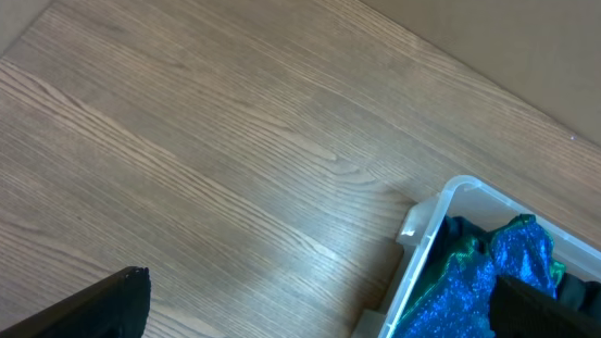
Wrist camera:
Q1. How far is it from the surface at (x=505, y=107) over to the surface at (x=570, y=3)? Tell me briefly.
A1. Taking depth into account, the surface at (x=505, y=107) and the surface at (x=570, y=3) are 7.7 inches apart.

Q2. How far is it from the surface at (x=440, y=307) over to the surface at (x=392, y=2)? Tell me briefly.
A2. Taking depth into account, the surface at (x=440, y=307) and the surface at (x=392, y=2) are 17.7 inches apart.

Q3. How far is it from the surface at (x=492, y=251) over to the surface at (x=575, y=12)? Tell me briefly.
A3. Taking depth into account, the surface at (x=492, y=251) and the surface at (x=575, y=12) are 12.4 inches apart.

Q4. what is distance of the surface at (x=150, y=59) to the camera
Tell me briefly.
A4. The estimated depth of the surface at (x=150, y=59) from the camera is 20.6 inches.

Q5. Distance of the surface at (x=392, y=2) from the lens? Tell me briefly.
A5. The distance from the camera to the surface at (x=392, y=2) is 21.6 inches.

